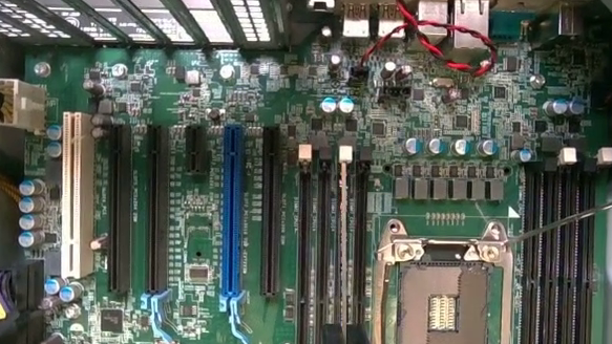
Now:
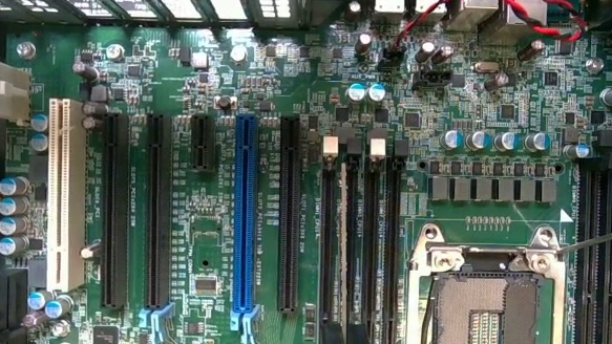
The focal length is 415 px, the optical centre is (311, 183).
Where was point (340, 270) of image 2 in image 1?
[316, 259]
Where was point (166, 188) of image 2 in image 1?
[164, 189]
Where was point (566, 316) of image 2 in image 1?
[513, 299]
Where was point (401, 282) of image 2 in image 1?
[369, 270]
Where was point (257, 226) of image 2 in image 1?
[243, 221]
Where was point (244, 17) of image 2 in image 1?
[230, 40]
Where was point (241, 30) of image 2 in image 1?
[229, 51]
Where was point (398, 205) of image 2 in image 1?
[365, 203]
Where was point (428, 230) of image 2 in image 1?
[393, 225]
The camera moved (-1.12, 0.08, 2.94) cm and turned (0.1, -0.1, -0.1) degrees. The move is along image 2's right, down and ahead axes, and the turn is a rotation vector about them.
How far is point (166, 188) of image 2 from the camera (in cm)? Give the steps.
Match in image 1: (164, 189)
Lens distortion: small
Corrected for the turn = (164, 189) rotated by (-0.1, 0.1, 0.1) degrees = (165, 189)
Parallax in x = 165 - 166 = -1 px, too small to triangulate
Depth by eye: about 19.5 cm
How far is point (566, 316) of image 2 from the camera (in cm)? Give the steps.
Match in image 1: (513, 299)
Lens distortion: small
Corrected for the turn = (513, 299) rotated by (-0.1, 0.1, 0.1) degrees = (514, 300)
Parallax in x = 514 - 566 = -52 px
Pixels from centre = 514 - 311 = 203 px
Depth = (focal length * move right - pixels from centre * move ahead) / parallax = (415 * (-1.12) - 203 * 2.94) / (-52) = (-464.8 - 596.82) / (-52) = -1061.62 / (-52) = 20.4 cm
